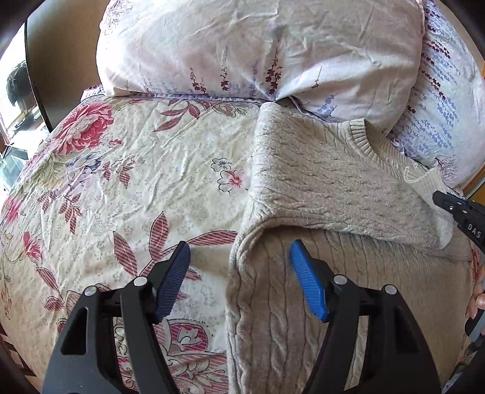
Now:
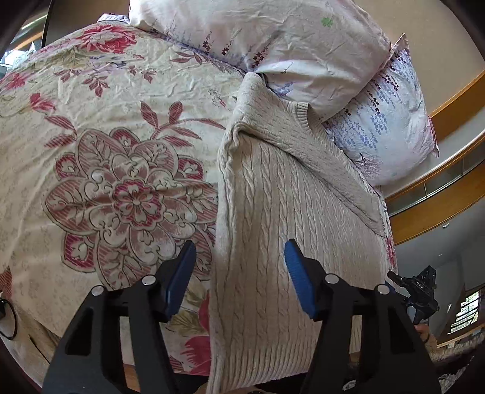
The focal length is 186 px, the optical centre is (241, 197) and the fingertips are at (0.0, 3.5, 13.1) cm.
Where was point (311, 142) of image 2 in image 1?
[377, 182]
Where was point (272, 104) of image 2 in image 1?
[308, 140]
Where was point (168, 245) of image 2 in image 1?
out of view
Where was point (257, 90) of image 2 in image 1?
[276, 129]
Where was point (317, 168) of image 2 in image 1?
[391, 236]
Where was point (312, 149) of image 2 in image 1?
[380, 199]
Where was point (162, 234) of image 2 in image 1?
out of view
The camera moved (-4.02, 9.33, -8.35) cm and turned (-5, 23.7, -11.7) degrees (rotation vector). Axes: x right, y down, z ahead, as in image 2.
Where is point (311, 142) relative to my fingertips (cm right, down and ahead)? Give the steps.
Same point in image 1: (377, 182)
Lens distortion: too large to triangulate
Depth by eye ≈ 30.7 cm
Right of the camera ≈ 12.6 cm
Down from the camera ≈ -9.9 cm
From the fingertips = (right, down, depth) - fingertips = (12.6, -9.9, 30.7) - (0.0, 3.5, 13.1) = (12.6, -13.4, 17.6) cm
Between the fingers? no
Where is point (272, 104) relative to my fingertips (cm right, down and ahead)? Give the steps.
Same point in image 1: (308, 140)
Lens distortion: too large to triangulate
Depth by eye ≈ 29.4 cm
Right of the camera ≈ 5.4 cm
Down from the camera ≈ -16.4 cm
From the fingertips = (right, down, depth) - fingertips = (5.4, -16.4, 29.4) - (0.0, 3.5, 13.1) = (5.4, -19.9, 16.3) cm
Between the fingers? no
